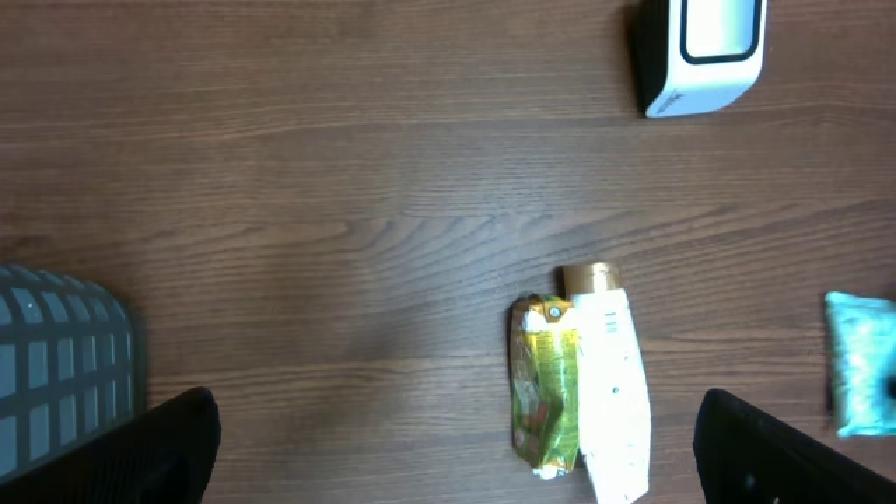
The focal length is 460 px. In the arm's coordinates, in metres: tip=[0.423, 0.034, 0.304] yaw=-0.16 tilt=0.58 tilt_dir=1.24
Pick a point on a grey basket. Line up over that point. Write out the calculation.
Grey basket: at (73, 394)
Where the gripper would land: (409, 330)
Offset right in the image ≈ -0.208 m
Offset up in the image ≈ -0.034 m
Image right, in the arm's axes = (cos(yaw), sin(yaw)) = (cos(-0.16), sin(-0.16)) = (0.987, -0.159)
Image up, in the arm's axes = (-sin(yaw), cos(yaw)) = (0.159, 0.987)
Move = offset right × image right + offset up × image up = -0.208 × (0.987, -0.159) + (-0.034) × (0.159, 0.987) = (-0.211, 0.000) m
Target = tip + move = (0.423, 0.034) + (-0.211, 0.000) = (0.212, 0.034) m
Distance to move = √((-0.211)² + 0.000²) = 0.211 m
Already lined up (within 0.02 m)? 0.211 ≥ 0.02, so no
